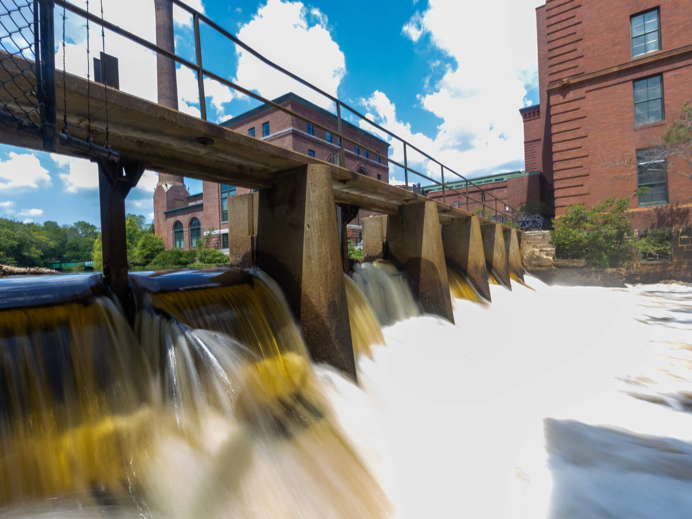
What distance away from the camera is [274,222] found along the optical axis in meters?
6.08

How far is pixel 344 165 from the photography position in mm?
6729

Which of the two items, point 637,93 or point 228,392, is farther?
point 637,93

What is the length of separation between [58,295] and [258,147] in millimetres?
2949

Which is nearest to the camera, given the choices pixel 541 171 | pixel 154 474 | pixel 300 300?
pixel 154 474

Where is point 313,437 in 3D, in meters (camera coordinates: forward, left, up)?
(3.72, 0.37, -2.00)

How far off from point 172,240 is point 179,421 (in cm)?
4246

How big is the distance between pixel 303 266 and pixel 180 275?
2063 mm

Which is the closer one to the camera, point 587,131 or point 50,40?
point 50,40

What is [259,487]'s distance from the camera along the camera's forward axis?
2.93 metres

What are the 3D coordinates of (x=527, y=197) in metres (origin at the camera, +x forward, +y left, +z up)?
(34.10, -18.14, 6.24)

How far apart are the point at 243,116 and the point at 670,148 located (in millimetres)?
33598

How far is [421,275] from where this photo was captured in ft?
32.1

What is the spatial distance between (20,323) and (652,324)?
13.8 m

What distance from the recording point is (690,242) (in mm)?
16325

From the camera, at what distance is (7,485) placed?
2.23m

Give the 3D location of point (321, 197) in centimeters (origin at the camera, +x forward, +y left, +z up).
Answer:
(555, 41, 103)

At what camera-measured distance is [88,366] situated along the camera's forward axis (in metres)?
3.02

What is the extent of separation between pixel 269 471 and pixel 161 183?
44.2 meters

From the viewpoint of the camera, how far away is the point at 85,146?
243 centimetres

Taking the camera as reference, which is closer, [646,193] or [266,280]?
[266,280]

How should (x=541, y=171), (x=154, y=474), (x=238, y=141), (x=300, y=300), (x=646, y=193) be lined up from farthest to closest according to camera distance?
(x=541, y=171), (x=646, y=193), (x=300, y=300), (x=238, y=141), (x=154, y=474)

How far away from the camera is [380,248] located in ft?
37.5
